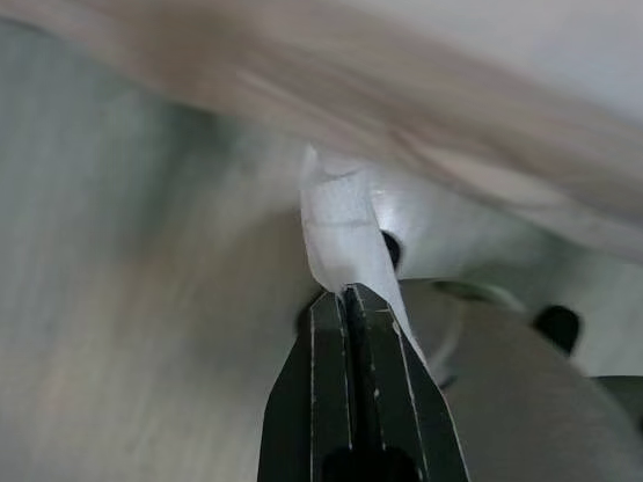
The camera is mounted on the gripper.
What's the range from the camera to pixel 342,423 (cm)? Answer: 6.9 centimeters.
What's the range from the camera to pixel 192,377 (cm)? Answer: 63.4 centimeters.
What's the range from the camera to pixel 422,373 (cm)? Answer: 7.7 centimeters.
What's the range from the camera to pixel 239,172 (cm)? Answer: 59.4 centimeters.
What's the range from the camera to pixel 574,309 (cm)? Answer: 66.1 centimeters.
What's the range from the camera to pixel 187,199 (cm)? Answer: 59.4 centimeters.
